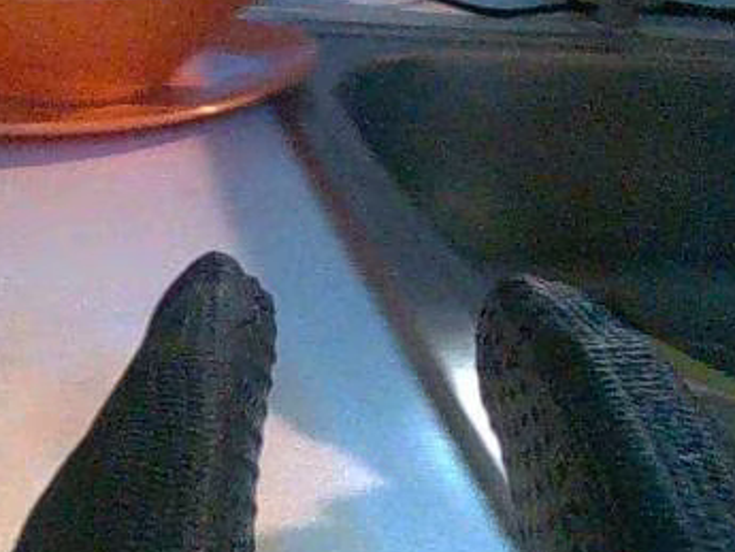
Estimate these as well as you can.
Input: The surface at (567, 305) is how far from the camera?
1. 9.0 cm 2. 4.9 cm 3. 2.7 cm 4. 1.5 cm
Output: 1
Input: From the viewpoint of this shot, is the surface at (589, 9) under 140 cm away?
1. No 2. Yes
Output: 2
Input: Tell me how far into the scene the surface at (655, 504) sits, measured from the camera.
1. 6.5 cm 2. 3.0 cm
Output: 1
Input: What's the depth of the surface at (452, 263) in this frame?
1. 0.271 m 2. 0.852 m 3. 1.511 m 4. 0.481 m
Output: 1
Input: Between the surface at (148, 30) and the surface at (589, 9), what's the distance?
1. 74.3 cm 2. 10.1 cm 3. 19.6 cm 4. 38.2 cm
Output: 4
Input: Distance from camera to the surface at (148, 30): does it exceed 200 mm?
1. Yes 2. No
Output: 1
